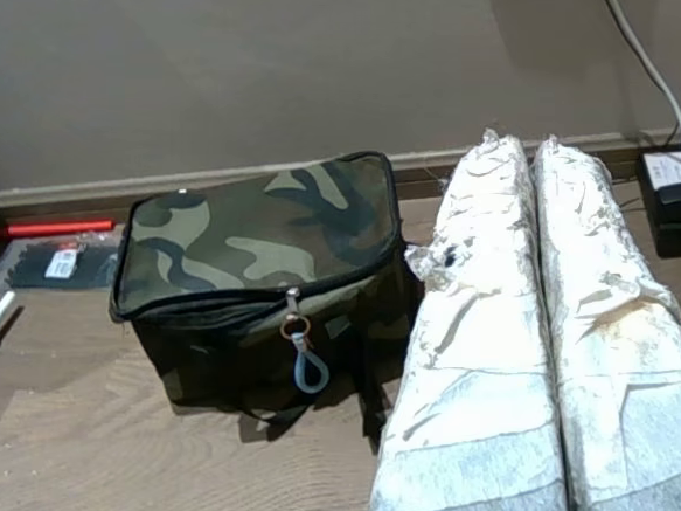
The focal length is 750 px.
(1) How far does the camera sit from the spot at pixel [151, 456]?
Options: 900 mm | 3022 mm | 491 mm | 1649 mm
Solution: 900 mm
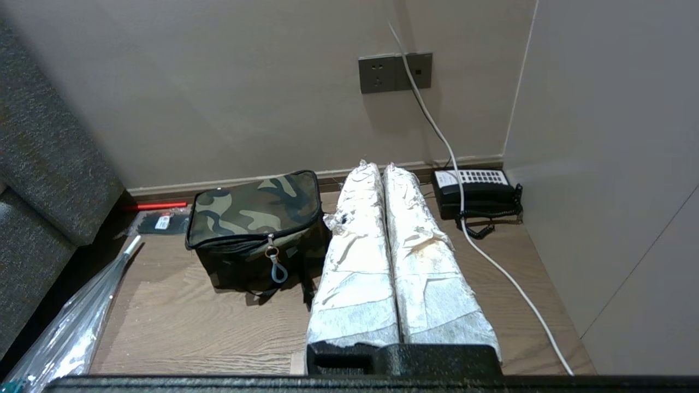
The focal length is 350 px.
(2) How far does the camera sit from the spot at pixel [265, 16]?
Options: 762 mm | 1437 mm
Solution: 762 mm
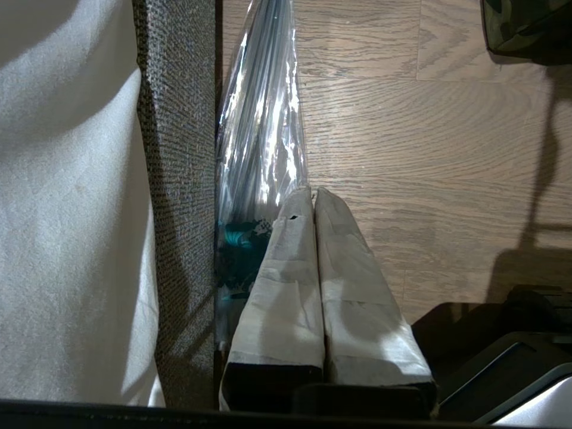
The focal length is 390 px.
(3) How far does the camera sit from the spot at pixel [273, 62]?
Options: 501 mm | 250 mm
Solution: 501 mm
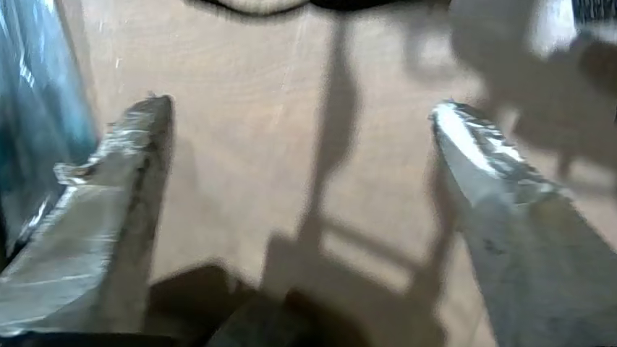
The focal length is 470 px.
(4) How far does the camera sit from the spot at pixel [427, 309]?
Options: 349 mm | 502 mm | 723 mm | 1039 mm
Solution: 349 mm
